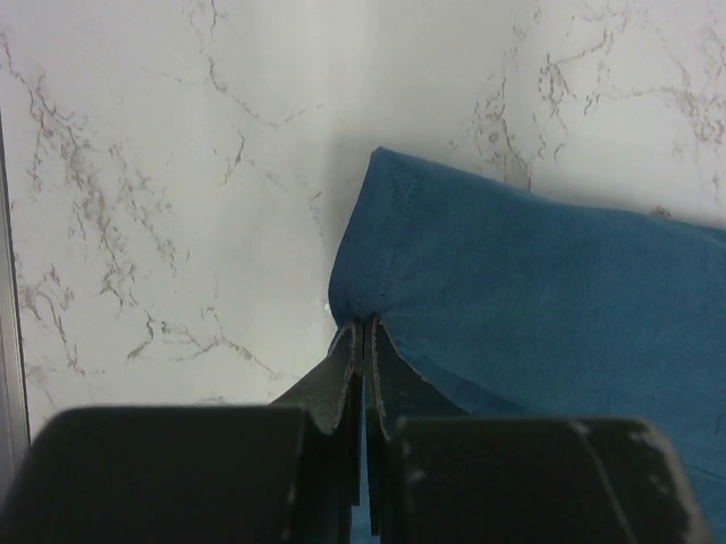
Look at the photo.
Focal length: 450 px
[request] Camera-wise, the spot at (x=649, y=59) or the spot at (x=580, y=468), which is closer?
[reply] the spot at (x=580, y=468)
[request] What's the distance from my viewpoint to the spot at (x=495, y=163)?
[reply] 188 mm
[request] What depth does the camera see the spot at (x=514, y=181) at?
[reply] 189 mm
[request] From the camera, how far is the spot at (x=48, y=382)?
[reply] 211 mm
[request] The spot at (x=205, y=212) — depth?
[reply] 196 mm
